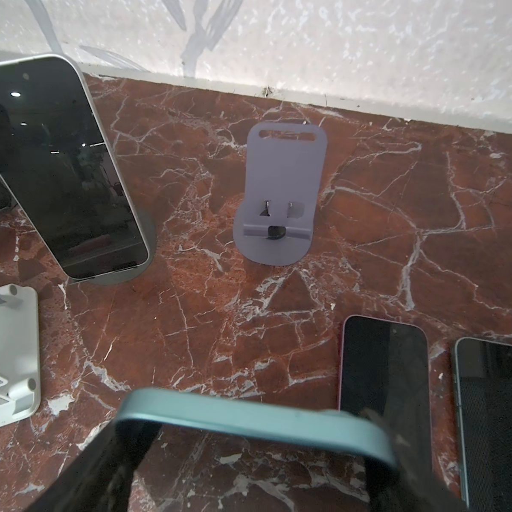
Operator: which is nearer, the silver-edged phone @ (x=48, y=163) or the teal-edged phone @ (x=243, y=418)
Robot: teal-edged phone
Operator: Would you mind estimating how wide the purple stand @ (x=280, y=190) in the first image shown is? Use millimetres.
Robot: 60
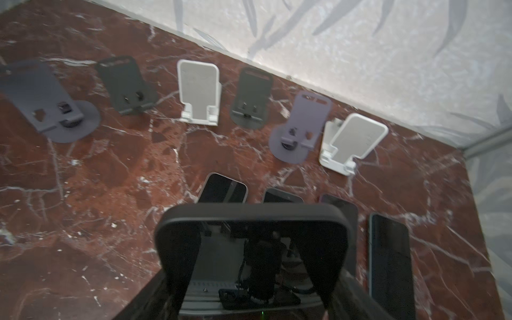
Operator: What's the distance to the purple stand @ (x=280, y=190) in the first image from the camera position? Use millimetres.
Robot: 233
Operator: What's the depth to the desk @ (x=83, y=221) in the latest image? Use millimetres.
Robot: 259
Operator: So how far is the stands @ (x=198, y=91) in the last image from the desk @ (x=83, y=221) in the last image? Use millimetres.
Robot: 253
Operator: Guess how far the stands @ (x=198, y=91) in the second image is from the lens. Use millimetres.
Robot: 316
